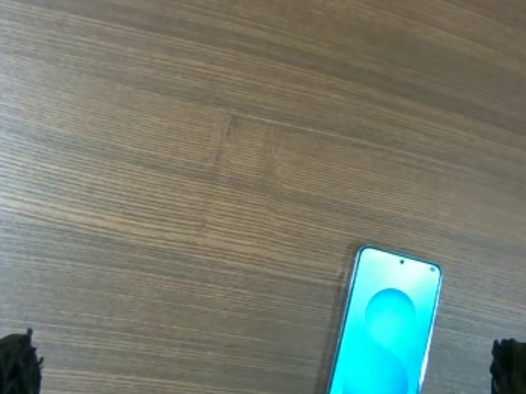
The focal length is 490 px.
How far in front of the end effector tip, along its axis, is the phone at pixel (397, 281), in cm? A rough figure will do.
22cm in the pointing direction.
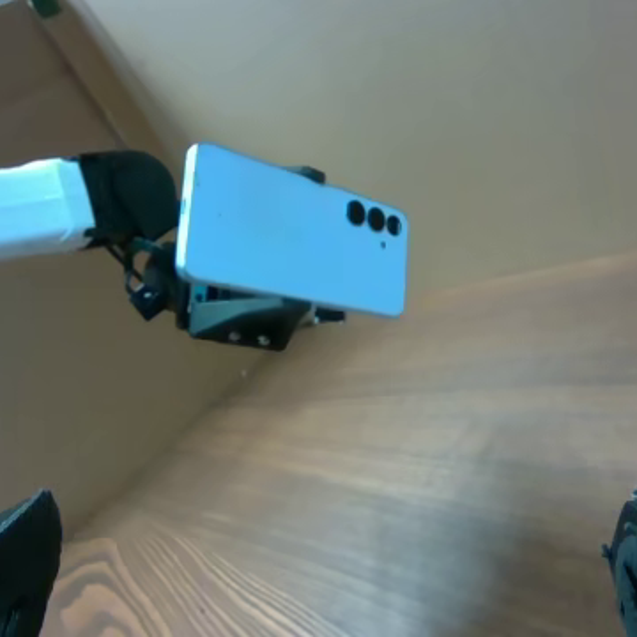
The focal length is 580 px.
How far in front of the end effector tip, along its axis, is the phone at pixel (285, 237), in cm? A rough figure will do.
22cm in the pointing direction.
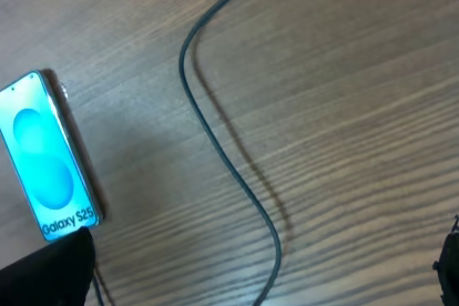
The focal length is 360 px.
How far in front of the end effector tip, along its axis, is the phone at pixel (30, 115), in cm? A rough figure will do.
21cm in the pointing direction.
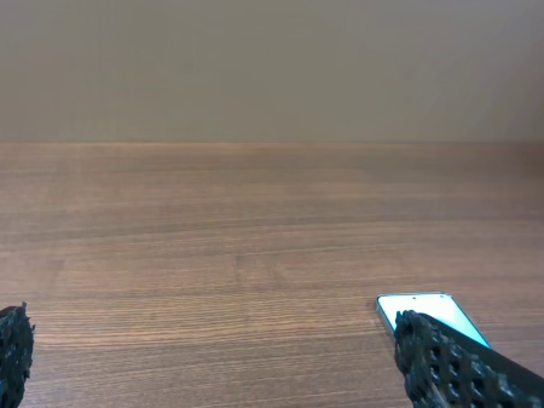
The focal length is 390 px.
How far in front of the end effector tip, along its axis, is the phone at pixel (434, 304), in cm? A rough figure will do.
19cm in the pointing direction.
